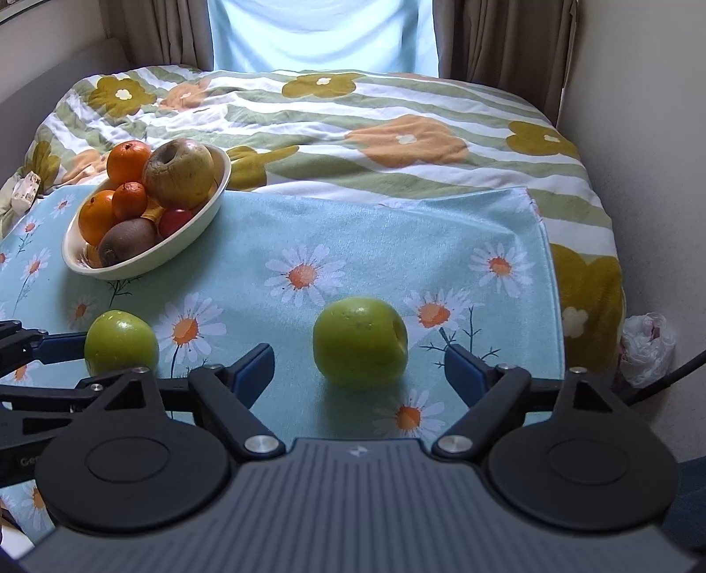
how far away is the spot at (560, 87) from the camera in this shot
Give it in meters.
approximately 0.947m
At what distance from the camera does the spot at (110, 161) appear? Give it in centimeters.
approximately 27.0cm
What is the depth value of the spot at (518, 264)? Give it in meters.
approximately 0.241m
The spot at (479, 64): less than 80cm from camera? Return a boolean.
false
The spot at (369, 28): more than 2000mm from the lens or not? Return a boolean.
false
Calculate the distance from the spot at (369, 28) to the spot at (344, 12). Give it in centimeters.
approximately 13.5cm
